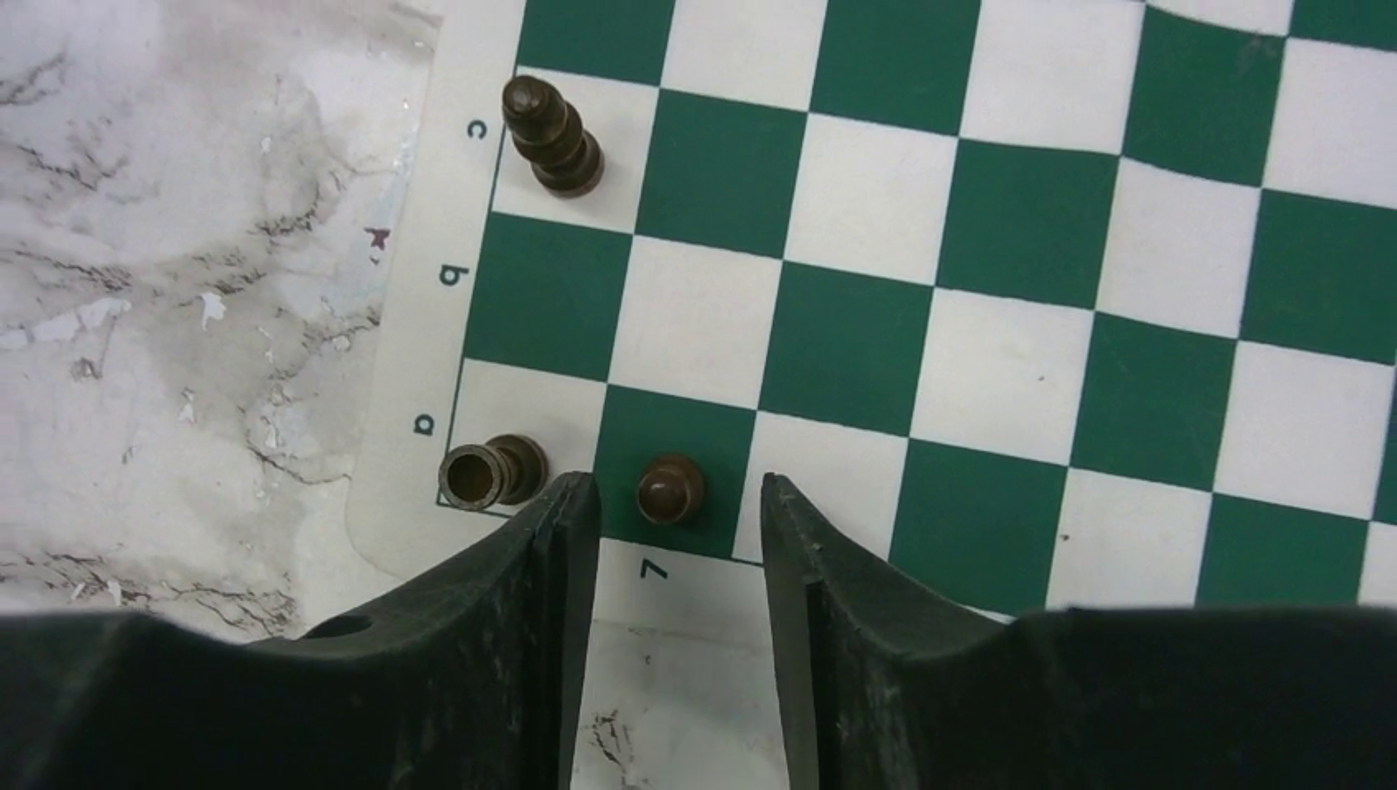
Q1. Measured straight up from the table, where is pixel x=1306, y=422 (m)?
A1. 0.000

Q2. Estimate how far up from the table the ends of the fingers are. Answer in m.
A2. 0.027

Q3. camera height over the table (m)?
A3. 0.176

